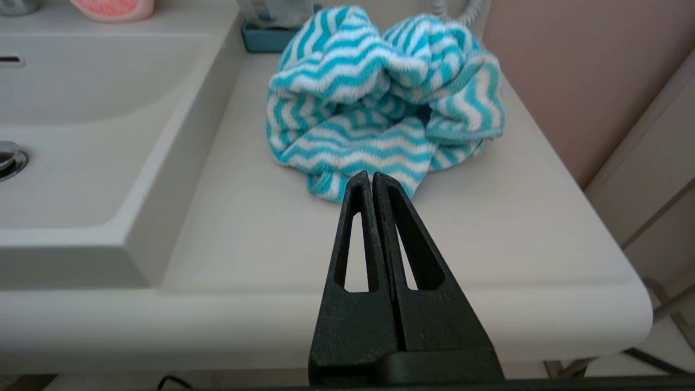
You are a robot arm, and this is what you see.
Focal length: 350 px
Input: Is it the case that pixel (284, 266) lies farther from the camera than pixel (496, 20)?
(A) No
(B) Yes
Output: (A)
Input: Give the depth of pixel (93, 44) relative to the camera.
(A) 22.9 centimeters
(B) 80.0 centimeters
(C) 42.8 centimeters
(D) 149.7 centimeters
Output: (C)
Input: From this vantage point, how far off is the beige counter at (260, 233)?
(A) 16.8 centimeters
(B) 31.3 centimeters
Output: (B)
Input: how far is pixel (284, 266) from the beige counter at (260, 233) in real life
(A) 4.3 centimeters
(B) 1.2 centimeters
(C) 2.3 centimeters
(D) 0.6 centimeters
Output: (A)
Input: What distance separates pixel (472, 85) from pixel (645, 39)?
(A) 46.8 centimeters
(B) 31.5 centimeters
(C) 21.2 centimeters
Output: (A)
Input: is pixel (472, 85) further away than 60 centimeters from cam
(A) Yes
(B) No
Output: (B)
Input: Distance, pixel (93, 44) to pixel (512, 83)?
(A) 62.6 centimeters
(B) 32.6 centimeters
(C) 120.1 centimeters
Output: (A)
